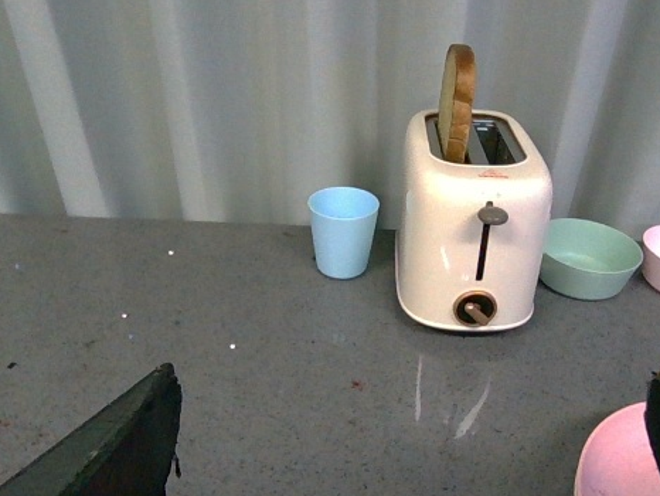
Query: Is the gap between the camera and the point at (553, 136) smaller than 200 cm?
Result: Yes.
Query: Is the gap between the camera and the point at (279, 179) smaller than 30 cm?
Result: No.
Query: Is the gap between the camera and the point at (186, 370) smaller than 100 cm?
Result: Yes.
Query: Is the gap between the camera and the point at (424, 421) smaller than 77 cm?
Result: Yes.
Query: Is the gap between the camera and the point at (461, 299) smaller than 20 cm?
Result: No.
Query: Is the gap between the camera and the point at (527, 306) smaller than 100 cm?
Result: Yes.
